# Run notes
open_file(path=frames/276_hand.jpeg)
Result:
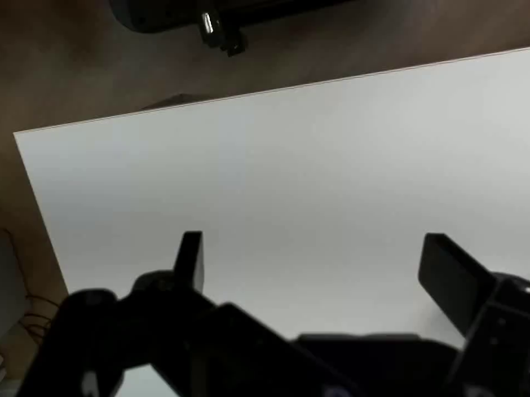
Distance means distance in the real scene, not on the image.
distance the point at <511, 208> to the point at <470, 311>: 0.45 m.
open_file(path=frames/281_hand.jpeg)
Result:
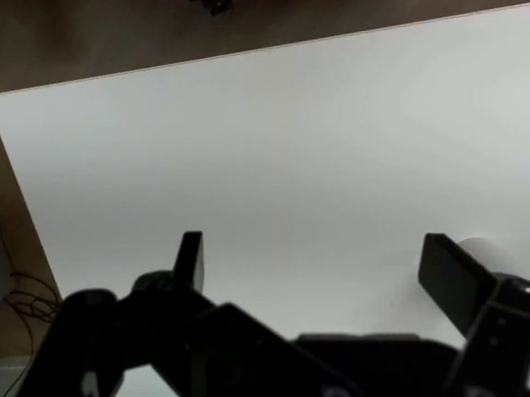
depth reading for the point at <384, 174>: 0.51 m.
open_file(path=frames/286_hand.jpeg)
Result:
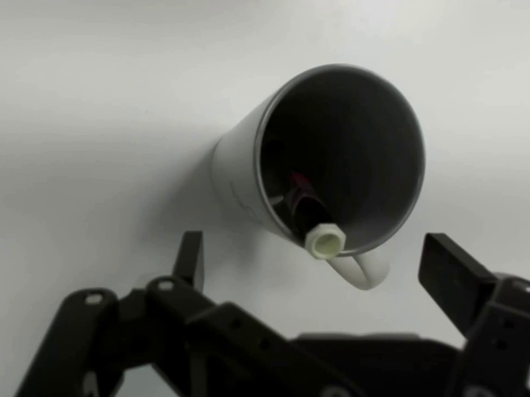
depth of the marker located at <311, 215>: 0.18 m.
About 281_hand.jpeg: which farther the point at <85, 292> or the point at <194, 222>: The point at <194, 222>.
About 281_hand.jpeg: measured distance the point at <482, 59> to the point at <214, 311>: 0.48 m.
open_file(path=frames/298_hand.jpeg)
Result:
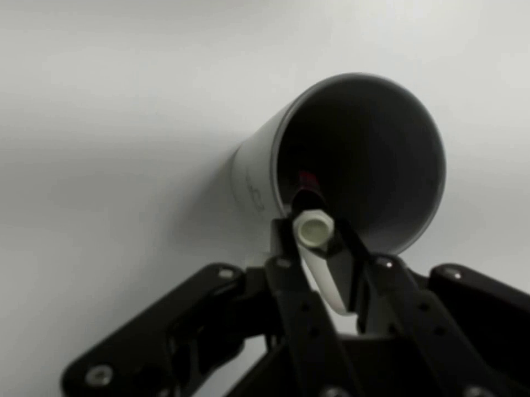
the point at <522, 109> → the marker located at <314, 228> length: 0.30 m.
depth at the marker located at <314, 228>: 0.16 m.
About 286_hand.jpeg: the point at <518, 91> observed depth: 0.38 m.
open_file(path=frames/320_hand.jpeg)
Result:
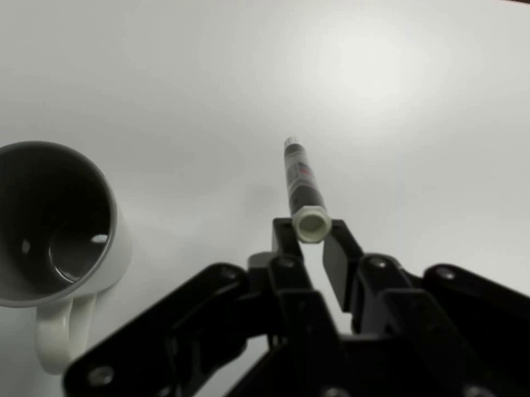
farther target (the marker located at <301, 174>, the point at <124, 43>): The point at <124, 43>.
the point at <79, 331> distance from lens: 0.24 m.
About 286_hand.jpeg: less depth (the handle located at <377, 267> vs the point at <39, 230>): The handle located at <377, 267>.
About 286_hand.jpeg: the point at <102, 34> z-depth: 0.27 m.
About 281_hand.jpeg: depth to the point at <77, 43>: 1.15 m.
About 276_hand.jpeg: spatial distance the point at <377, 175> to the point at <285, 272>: 0.18 m.
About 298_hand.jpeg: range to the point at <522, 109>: 0.37 m.
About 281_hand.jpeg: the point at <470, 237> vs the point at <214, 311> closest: The point at <214, 311>.
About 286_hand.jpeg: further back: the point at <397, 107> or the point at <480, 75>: The point at <480, 75>.
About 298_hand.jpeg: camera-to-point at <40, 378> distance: 0.26 m.
